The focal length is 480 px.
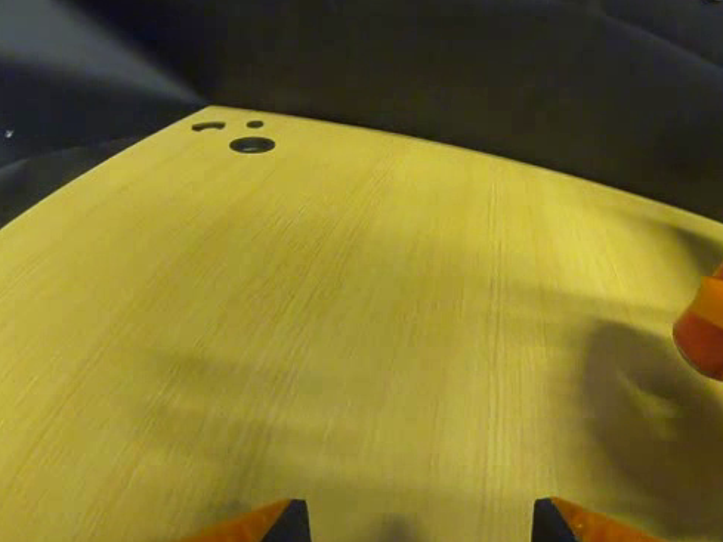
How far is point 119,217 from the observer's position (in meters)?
0.392

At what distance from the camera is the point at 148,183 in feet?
1.489

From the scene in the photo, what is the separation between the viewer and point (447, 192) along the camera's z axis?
0.515 m

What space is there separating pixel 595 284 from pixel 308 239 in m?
0.264

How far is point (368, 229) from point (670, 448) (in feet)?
1.048

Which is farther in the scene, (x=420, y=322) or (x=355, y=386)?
(x=420, y=322)

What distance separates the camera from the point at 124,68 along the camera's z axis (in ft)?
1.845

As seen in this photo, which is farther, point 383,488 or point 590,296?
point 590,296

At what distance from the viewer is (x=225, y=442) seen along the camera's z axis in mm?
225

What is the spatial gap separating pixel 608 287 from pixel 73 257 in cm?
47.1

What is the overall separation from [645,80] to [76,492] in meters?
0.663

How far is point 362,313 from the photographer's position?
0.329 m

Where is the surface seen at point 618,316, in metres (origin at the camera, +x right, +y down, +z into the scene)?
(0.220, 0.042, 0.362)

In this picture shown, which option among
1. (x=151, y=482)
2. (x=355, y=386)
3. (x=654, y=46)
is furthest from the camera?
(x=654, y=46)

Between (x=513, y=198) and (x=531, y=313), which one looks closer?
(x=531, y=313)

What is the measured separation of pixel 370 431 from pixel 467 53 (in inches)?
18.92

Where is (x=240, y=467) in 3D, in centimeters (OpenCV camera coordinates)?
(-6.3, 11.0, 21.3)

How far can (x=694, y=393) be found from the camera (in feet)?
0.951

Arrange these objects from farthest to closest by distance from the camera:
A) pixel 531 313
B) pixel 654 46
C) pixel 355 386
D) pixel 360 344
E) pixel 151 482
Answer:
pixel 654 46 → pixel 531 313 → pixel 360 344 → pixel 355 386 → pixel 151 482

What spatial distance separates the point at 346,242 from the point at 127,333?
19.9cm

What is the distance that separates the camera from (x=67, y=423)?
0.214m

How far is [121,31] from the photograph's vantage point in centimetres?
52.6

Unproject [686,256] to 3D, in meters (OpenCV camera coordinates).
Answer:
(0.394, -0.028, 0.481)
